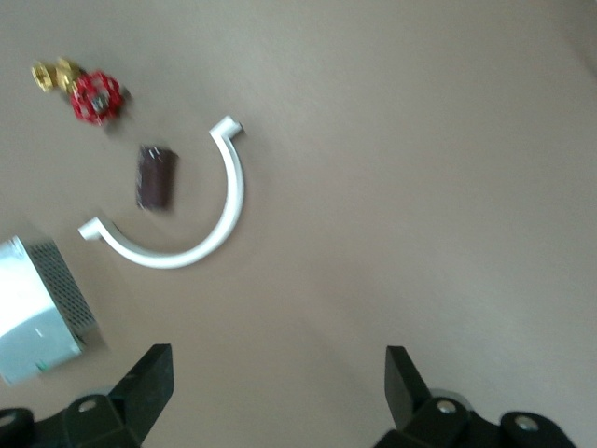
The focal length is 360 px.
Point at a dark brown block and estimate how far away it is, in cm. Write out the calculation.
Location: (155, 176)
Opposite edges: (150, 210), (159, 146)
Size in the image = √((159 − 150)² + (210 − 146)²) = 65 px
Real size ≈ 6.3 cm
Distance from the camera = focal length × real size / size in the image = 360 × 6.3 / 65 = 34.9 cm
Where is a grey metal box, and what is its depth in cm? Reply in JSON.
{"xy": [37, 308], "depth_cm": 36.6}
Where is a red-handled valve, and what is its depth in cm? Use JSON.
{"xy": [85, 90], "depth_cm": 32.7}
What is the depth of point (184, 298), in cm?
38.9
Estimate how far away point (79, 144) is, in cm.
38.1
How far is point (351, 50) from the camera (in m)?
0.34
